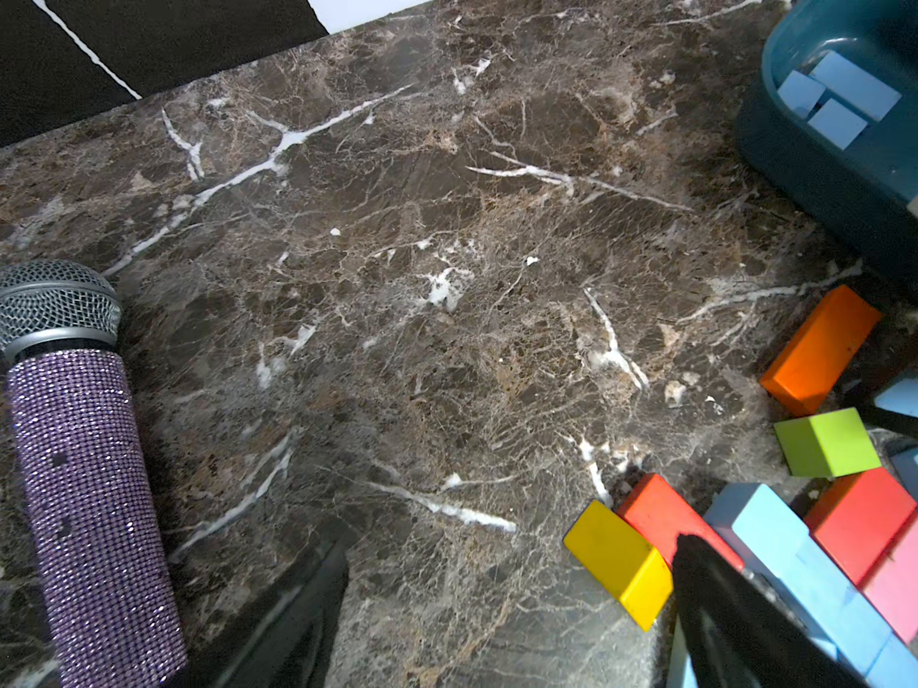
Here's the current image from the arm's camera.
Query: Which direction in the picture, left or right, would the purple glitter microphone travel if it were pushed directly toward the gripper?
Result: right
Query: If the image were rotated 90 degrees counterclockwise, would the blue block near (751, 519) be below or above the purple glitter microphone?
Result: above
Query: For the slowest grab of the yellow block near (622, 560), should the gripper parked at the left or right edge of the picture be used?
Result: left
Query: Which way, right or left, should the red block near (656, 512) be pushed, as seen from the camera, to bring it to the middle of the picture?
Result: left
